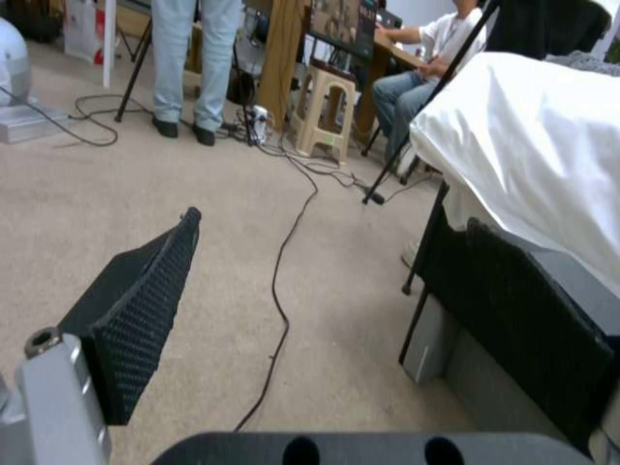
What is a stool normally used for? Sitting on
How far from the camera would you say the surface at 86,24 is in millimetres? 2093 millimeters.
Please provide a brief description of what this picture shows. The picture shows an indoor room viewed from between two black gripper fingers, with cables running across a light floor and two people in the background.
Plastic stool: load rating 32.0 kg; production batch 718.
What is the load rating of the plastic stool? The load rating of the plastic stool is 32.0 kg.
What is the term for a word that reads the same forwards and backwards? Such a word is called a palindrome.
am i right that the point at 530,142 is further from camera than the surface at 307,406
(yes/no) No.
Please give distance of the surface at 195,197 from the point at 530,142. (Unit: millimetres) 1016 millimeters.
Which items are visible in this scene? Gripper fingers, cables, a stool, white fabric, people
